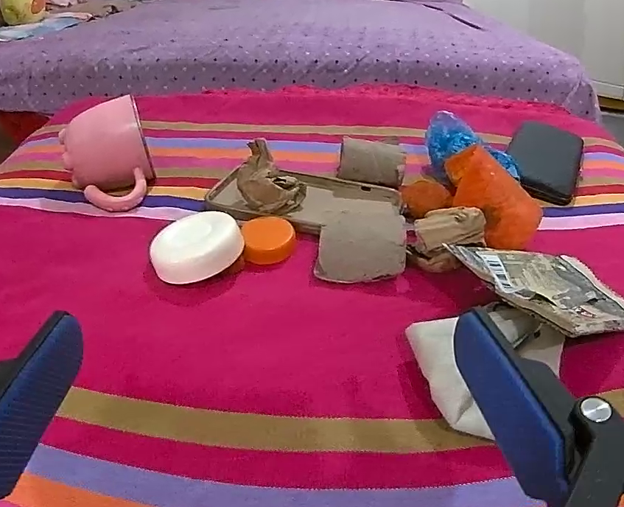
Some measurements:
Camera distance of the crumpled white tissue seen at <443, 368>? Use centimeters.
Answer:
20.2
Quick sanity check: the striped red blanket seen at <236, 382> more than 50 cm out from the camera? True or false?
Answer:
false
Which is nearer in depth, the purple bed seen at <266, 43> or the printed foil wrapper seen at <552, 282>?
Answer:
printed foil wrapper
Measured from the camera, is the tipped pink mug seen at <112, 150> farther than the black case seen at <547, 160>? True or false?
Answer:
false
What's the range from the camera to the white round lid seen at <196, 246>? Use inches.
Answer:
10.7
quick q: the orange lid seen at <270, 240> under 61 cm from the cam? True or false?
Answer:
true
